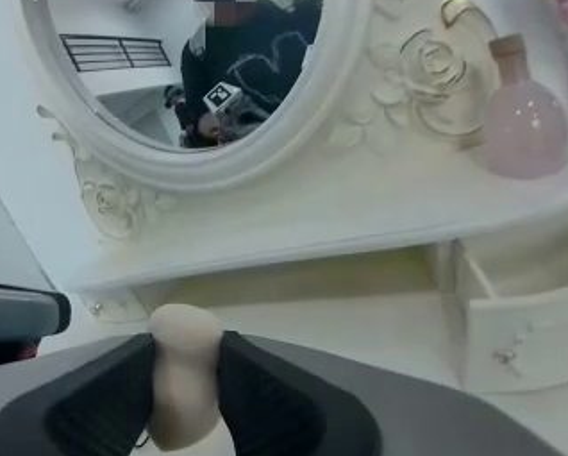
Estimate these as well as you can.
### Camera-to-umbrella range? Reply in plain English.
I can't spot any umbrella.

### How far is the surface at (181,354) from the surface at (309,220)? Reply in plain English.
About 224 mm.

